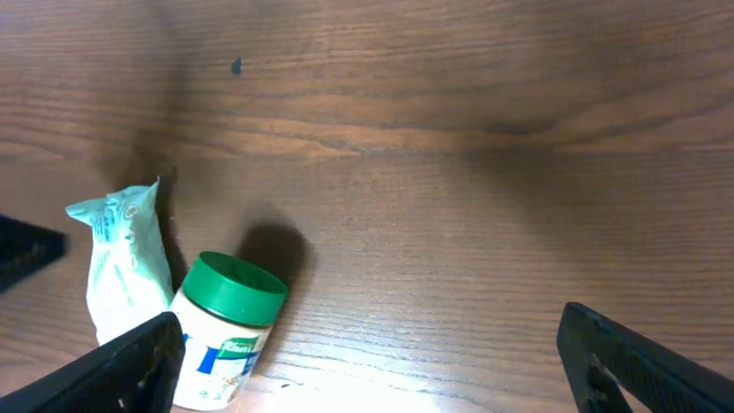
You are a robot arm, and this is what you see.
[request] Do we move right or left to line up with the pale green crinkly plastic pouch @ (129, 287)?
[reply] I'm going with left.
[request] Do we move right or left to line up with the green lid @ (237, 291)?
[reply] I'm going with left.
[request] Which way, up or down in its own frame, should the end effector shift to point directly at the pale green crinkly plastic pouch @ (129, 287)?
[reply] It's down in the gripper's frame.
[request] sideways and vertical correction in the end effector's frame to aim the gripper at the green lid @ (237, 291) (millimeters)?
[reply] It's 77 mm to the left and 71 mm down.
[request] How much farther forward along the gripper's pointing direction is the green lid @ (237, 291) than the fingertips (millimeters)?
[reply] 112 mm.
